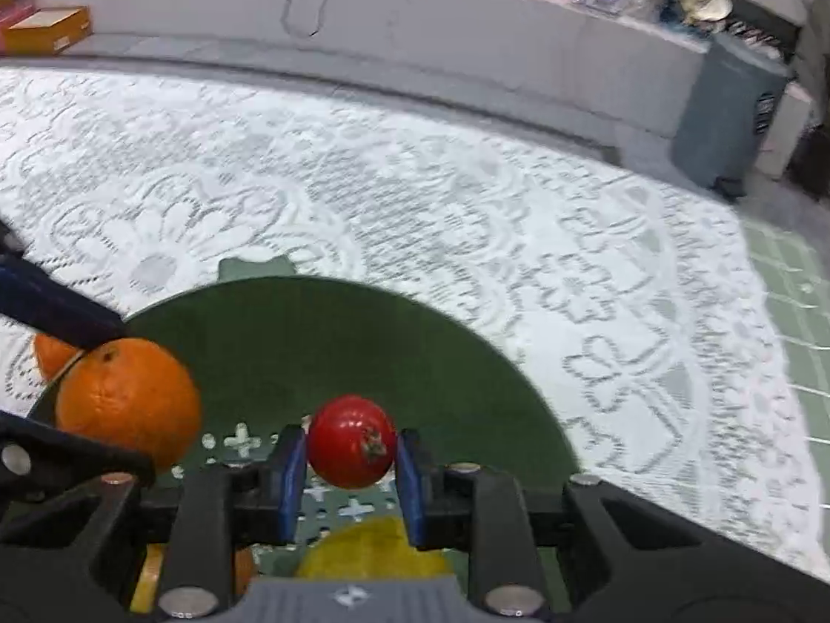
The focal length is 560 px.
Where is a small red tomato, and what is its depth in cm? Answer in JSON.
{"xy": [350, 434], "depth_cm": 14.0}
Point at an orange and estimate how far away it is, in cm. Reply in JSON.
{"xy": [128, 394], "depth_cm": 14.2}
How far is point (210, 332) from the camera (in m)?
0.23
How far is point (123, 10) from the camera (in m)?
1.67
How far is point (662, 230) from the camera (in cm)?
40.8
